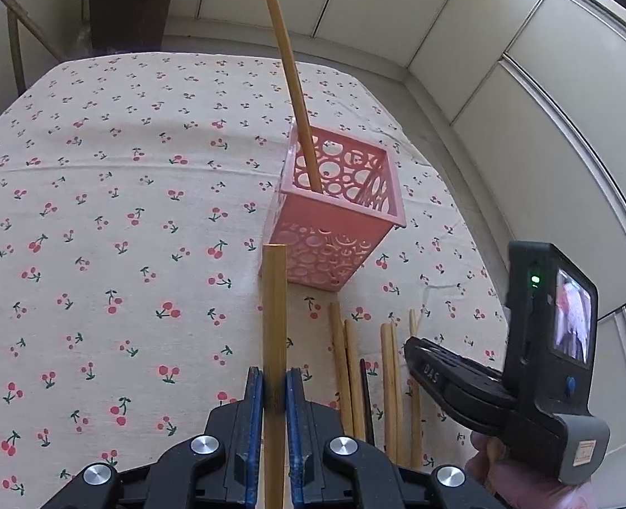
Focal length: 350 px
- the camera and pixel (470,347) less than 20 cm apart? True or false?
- false
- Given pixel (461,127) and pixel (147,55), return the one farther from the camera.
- pixel (461,127)
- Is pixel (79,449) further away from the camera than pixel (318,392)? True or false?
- false
